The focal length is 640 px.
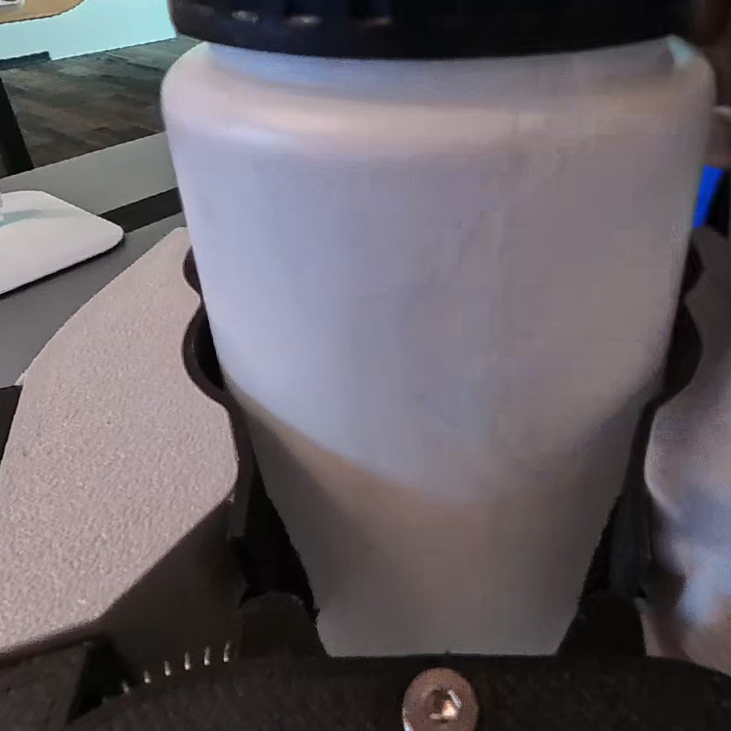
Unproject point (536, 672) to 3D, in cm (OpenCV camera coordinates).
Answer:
(1.5, 2.4, 5.5)

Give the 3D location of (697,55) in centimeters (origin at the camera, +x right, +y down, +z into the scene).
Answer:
(3.8, -3.5, 6.3)

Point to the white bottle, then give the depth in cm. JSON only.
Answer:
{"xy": [441, 250], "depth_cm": 6.2}

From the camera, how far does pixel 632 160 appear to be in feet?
0.194

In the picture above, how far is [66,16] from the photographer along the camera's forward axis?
13.888 feet

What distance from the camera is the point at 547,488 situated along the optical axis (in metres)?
0.084

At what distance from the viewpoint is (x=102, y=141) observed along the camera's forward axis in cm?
287.6

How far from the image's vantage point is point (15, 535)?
7.5cm

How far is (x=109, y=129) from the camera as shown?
9.835 feet

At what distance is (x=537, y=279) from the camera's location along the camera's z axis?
0.064 meters

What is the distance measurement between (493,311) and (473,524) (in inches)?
1.28

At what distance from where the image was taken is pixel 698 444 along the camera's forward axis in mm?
73
